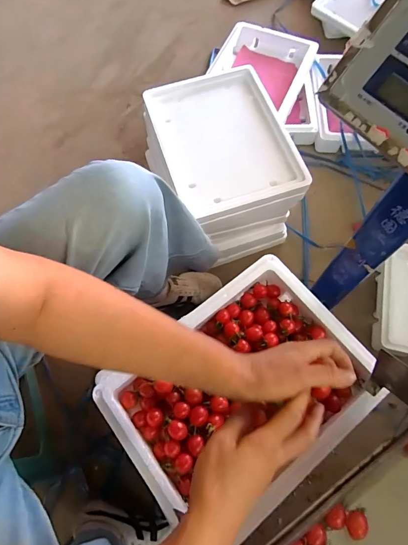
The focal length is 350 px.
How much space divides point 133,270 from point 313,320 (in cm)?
28.2

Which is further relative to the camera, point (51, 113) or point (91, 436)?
point (51, 113)

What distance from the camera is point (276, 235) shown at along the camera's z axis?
0.864m

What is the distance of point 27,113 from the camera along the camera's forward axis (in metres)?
1.096

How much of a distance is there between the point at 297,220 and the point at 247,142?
283 mm

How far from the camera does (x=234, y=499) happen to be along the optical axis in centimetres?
29.2

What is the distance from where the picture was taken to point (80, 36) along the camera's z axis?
1261mm

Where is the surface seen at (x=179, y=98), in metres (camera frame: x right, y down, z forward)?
(-0.056, -0.391, 0.782)

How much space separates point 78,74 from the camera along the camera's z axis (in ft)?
3.781

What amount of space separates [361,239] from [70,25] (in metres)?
1.357

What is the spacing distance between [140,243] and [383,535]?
0.769 m

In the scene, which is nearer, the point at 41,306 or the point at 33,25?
the point at 41,306

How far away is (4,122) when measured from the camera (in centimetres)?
109.4

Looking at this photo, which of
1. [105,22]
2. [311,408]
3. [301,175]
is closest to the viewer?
[311,408]

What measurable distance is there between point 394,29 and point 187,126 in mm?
536

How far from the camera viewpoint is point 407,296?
82.3 centimetres

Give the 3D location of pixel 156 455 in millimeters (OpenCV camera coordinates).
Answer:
(-65, 250, 484)

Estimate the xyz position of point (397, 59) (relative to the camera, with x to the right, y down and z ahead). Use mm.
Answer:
(160, -176, 289)

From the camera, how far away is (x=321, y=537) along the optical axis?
14.97 inches

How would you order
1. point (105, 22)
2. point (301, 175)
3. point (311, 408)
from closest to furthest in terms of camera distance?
point (311, 408) → point (301, 175) → point (105, 22)

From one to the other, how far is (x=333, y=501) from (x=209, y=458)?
0.636ft

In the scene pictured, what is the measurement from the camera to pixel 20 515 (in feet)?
1.389
